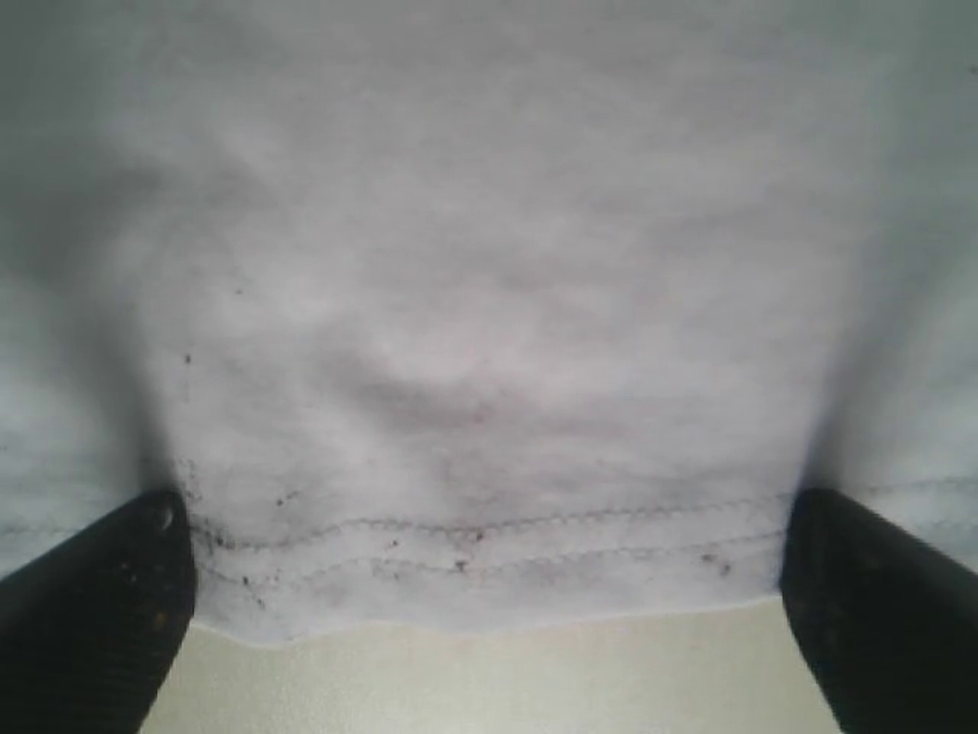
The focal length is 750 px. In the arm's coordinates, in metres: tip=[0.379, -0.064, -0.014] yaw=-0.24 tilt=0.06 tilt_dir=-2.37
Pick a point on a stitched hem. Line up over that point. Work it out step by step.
Stitched hem: pixel (489, 558)
Where the gripper would land: (496, 540)
Gap right in the image ≈ -0.001 m
Gap up in the image ≈ -0.003 m
Image right, in the arm's axes = (cos(yaw), sin(yaw)) = (cos(-0.24), sin(-0.24)) = (0.971, -0.238)
Image up, in the arm's axes = (-sin(yaw), cos(yaw)) = (0.238, 0.971)
Move = gap right × image right + gap up × image up = -0.001 × (0.971, -0.238) + (-0.003) × (0.238, 0.971) = (-0.002, -0.003) m
Goal = tip + move = (0.379, -0.064) + (-0.002, -0.003) = (0.377, -0.067) m
Length of the move = √((-0.002)² + (-0.003)²) = 0.004 m
Lined up to begin with (within 0.02 m)? 0.004 < 0.02, so yes
